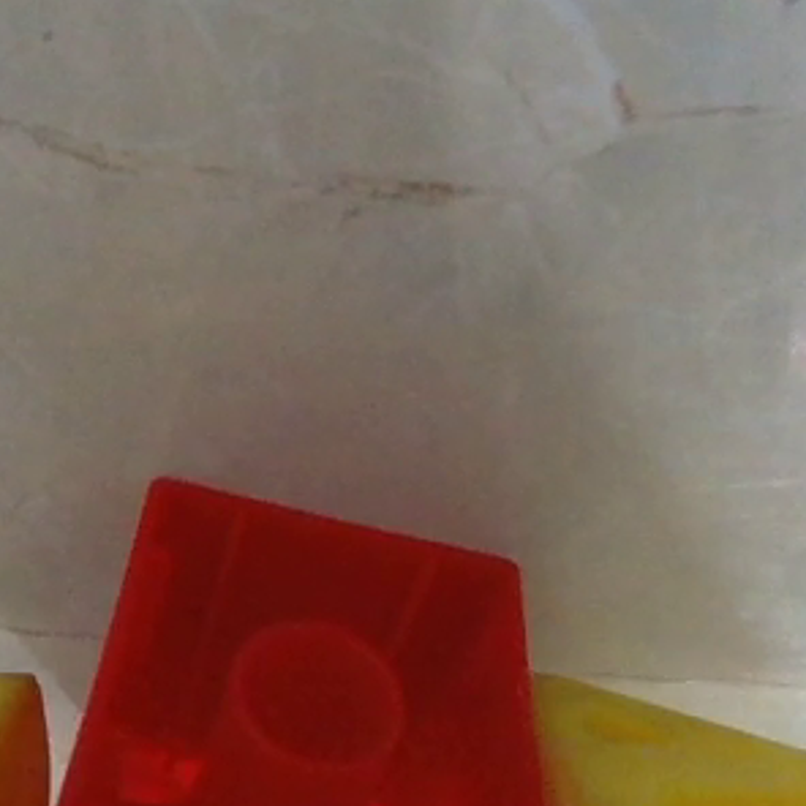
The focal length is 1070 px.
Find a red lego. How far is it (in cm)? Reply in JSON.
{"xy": [300, 747], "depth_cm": 7.3}
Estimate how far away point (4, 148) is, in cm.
7.3
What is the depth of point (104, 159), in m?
0.072
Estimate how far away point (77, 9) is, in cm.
6.7
